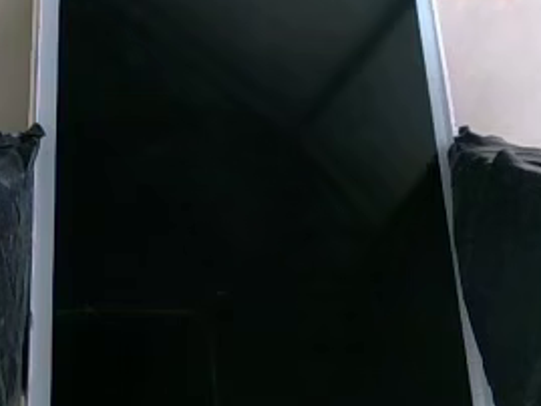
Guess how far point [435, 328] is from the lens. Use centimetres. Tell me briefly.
In camera coordinates, point [435, 328] has a depth of 9.8 centimeters.
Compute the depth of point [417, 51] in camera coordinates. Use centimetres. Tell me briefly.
Along the camera's viewing axis, point [417, 51] is 10.9 centimeters out.
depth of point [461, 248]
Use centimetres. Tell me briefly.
The scene depth at point [461, 248] is 10.1 centimeters.
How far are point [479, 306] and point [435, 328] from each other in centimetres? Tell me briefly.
Between point [479, 306] and point [435, 328], the distance is 0.6 centimeters.
